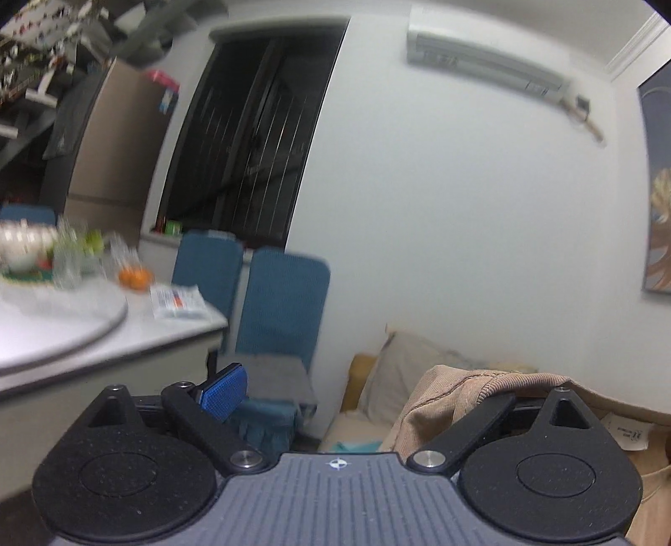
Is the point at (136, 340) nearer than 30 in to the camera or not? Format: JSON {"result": true}
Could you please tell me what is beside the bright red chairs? The chairs are blue rather than red, and a table stands beside them.
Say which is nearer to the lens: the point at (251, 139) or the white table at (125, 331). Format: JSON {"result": "white table"}
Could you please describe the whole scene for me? The photo shows a room with pale walls, where a table holding fruit and other items stands on the left with blue chairs behind it. A tan garment lies at the lower right near a seat with a cushion, and a wall-mounted air conditioner hangs above. Black and grey gripper parts fill the bottom of the view.
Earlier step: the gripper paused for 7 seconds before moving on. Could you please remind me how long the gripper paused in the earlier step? The gripper paused for 7 seconds.
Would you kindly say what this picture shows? It shows an indoor living and dining area seen from behind a gripper, with a table, chairs, a cushioned seat and a tan garment.
